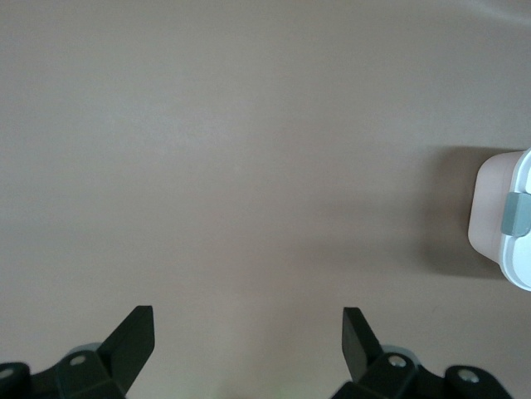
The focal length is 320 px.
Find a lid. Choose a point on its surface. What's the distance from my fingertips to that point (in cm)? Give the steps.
Where the fingertips would meet: at (247, 324), depth ≈ 16.4 cm
Lid: at (515, 251), depth ≈ 48.2 cm
Forward = object depth − fingertip depth = 48.2 − 16.4 = 31.8 cm
Right of the fingertips ≈ 38.5 cm
Down from the fingertips ≈ 1.1 cm
Straight-line distance = √(forward² + right² + down²) = √(31.8² + 38.5² + 1.1²) = 49.9 cm
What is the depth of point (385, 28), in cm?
58.9
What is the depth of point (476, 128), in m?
0.610
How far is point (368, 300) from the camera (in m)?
0.662
